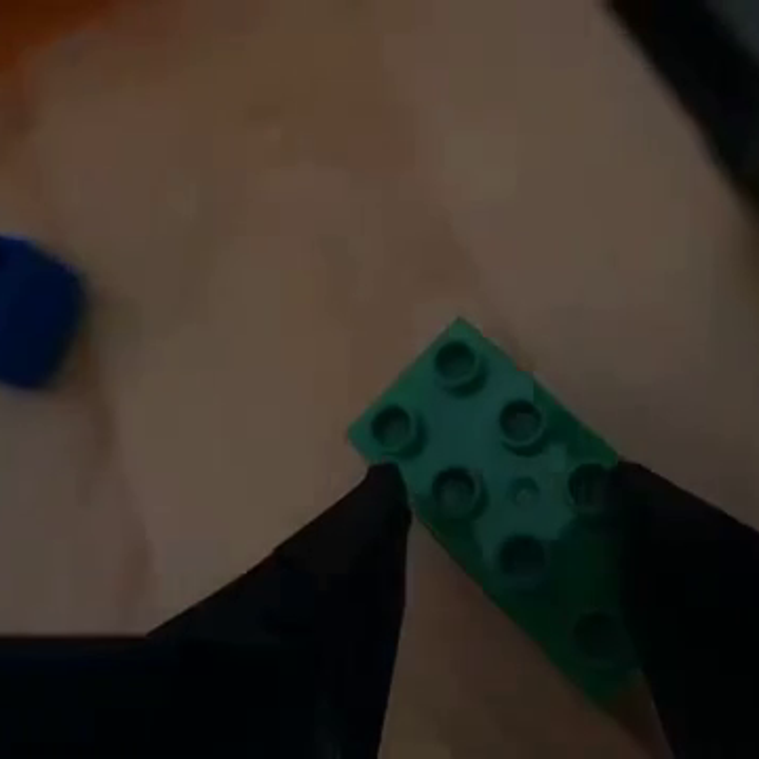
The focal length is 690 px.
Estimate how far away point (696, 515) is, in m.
0.09
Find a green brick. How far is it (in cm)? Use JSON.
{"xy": [502, 496], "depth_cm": 11.5}
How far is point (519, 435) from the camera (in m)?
0.12
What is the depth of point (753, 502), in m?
0.12
